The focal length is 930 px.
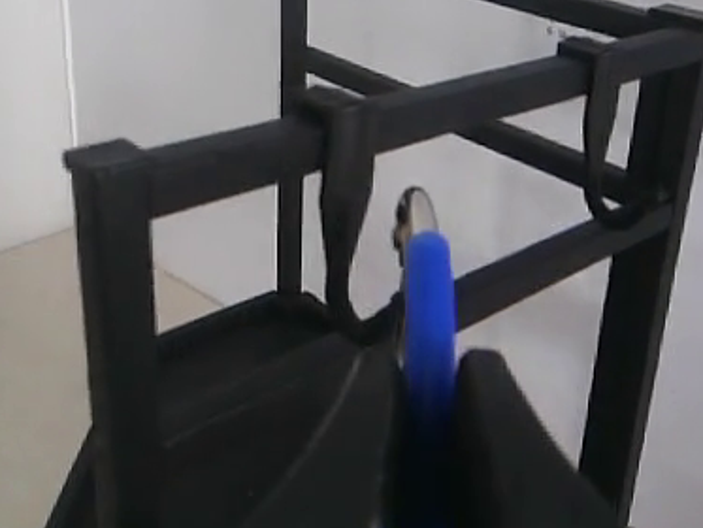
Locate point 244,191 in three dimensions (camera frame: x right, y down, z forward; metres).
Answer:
(-0.021, -0.015, 0.188)

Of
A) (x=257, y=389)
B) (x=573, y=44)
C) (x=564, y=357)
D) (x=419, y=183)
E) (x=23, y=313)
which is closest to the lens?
(x=257, y=389)

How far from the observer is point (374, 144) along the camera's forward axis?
0.204m

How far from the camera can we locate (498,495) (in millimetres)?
84

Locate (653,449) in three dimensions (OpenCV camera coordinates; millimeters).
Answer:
(191, 117, 590)

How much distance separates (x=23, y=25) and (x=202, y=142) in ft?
2.540

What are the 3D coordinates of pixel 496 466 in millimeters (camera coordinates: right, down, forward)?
(14, 19, 88)

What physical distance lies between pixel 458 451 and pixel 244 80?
68.7 cm

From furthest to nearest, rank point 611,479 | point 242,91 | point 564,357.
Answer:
point 242,91, point 564,357, point 611,479

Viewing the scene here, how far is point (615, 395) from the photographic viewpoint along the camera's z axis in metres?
0.365

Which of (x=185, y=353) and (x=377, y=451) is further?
(x=185, y=353)

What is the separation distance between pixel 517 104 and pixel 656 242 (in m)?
0.115

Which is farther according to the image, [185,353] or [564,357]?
[564,357]

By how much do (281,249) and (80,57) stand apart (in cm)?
47.8

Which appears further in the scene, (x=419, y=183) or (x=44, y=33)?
(x=44, y=33)

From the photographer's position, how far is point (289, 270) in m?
0.538

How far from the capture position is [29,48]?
0.892 m

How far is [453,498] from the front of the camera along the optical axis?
3.96 inches

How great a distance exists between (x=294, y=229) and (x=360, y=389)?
0.425 m

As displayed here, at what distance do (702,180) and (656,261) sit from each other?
0.663 ft

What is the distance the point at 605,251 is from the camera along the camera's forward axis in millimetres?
297

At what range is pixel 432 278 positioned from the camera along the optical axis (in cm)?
11.7

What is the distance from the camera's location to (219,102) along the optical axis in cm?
78.6
